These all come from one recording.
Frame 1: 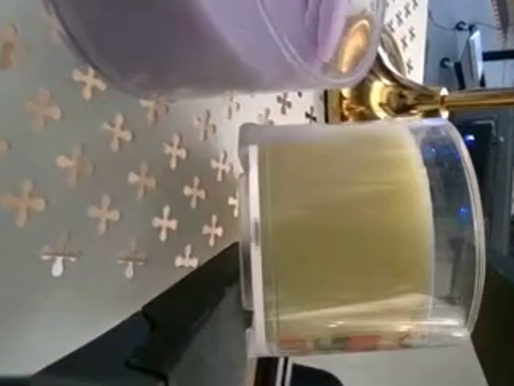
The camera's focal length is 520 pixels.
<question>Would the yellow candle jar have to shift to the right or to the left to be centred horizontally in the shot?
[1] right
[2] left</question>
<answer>2</answer>
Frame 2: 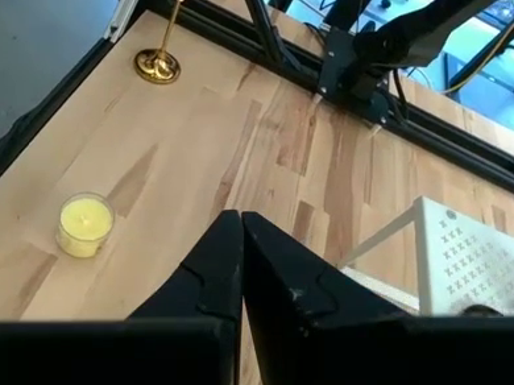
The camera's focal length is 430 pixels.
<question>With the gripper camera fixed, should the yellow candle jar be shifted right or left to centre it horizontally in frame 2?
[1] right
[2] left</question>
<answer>1</answer>
